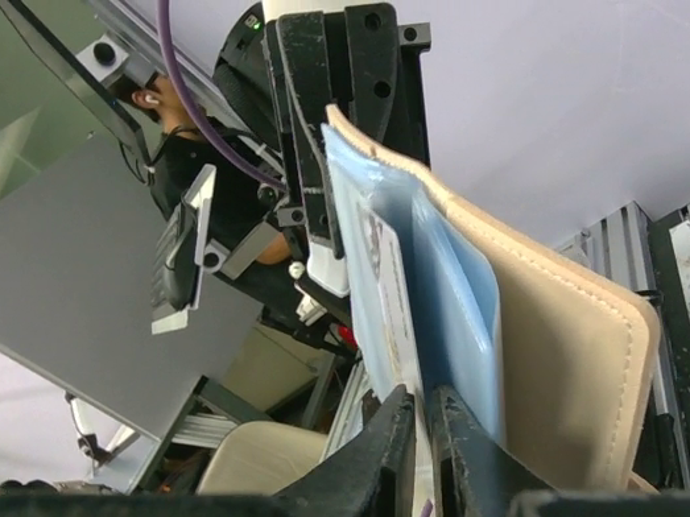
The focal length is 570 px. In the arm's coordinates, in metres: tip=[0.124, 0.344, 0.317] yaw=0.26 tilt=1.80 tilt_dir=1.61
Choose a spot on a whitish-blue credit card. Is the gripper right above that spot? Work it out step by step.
Whitish-blue credit card: pixel (393, 304)
Spot straight below the gripper: below the picture
Offset right in the picture ≈ 0.007 m
Offset up in the picture ≈ 0.015 m
Picture right, in the arm's axes = (cos(yaw), sin(yaw)) = (cos(0.26), sin(0.26)) = (0.966, 0.257)
Picture up, in the arm's axes = (-sin(yaw), cos(yaw)) = (-0.257, 0.966)
Move = offset right * picture right + offset up * picture up = 0.007 * (0.966, 0.257) + 0.015 * (-0.257, 0.966) = (0.003, 0.016) m
Goal = tip + move = (0.124, 0.344) + (0.003, 0.016) = (0.127, 0.360) m
Distance to move = sqrt(0.003^2 + 0.016^2) = 0.016 m
Lined up (within 0.02 m)? 0.016 < 0.02, so yes
